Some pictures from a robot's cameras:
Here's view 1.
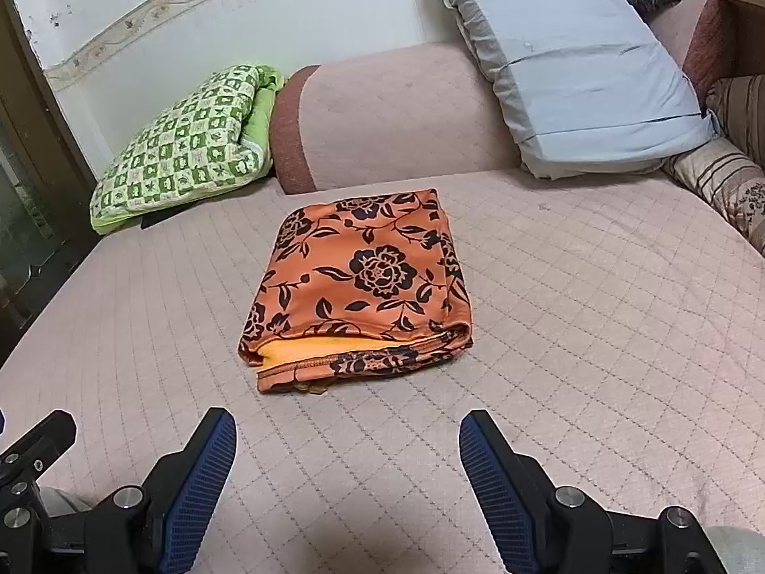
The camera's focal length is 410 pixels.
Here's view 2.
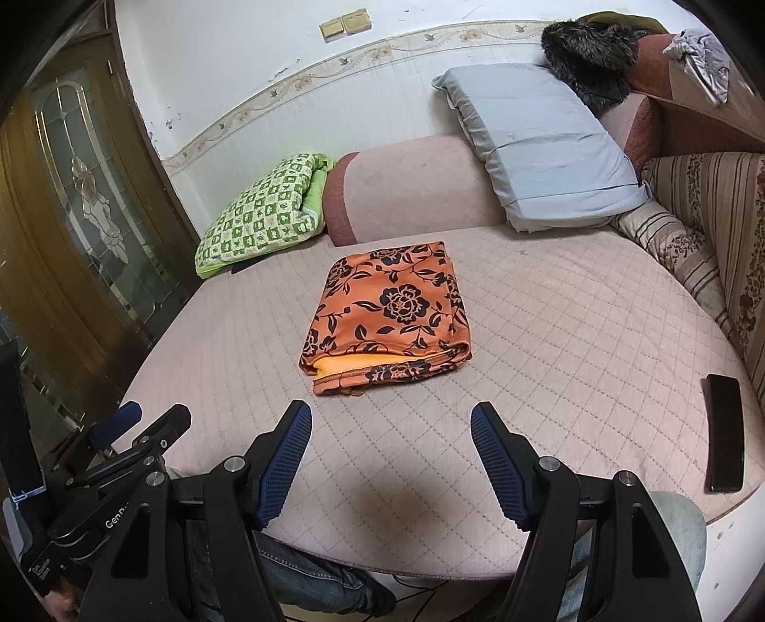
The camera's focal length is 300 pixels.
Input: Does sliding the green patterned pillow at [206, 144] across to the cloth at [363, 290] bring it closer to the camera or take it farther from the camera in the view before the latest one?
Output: Closer
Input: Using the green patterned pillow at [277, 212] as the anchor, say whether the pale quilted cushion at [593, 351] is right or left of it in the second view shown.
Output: Right
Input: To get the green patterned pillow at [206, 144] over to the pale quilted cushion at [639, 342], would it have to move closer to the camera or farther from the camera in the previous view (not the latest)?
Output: Closer
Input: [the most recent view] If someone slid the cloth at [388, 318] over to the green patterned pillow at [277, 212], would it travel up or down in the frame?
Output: Up
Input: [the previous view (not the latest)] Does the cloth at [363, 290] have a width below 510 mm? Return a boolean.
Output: True
